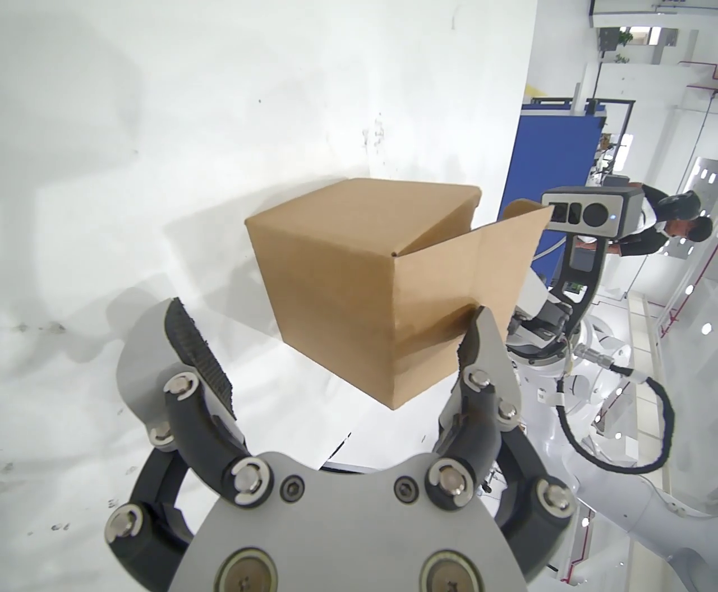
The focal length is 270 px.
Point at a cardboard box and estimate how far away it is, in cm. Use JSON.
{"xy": [374, 274], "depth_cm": 8.7}
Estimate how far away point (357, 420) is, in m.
0.300
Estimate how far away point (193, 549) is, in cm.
4.8
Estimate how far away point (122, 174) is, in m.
0.082
